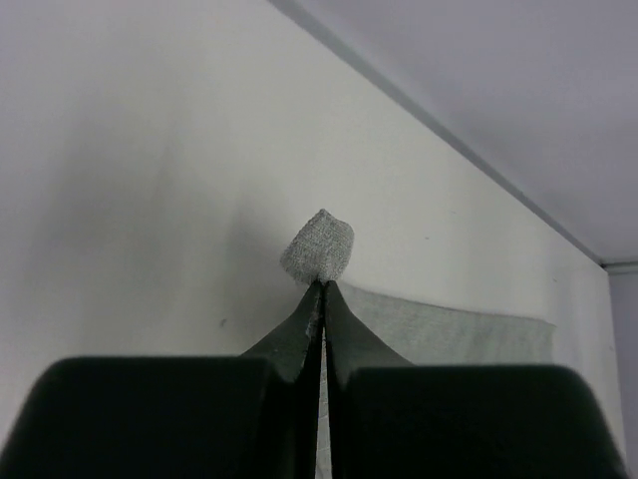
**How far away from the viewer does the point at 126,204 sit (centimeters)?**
Roughly 17.5cm.

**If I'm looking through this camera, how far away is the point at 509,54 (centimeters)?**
29.9cm, roughly.

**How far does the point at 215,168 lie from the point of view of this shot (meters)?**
Its depth is about 0.209m.

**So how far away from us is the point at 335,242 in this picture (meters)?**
The camera is 0.154m from the point at 335,242.

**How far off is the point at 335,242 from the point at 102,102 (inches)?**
About 4.9in apart.

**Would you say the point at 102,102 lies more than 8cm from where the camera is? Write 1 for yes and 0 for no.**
1

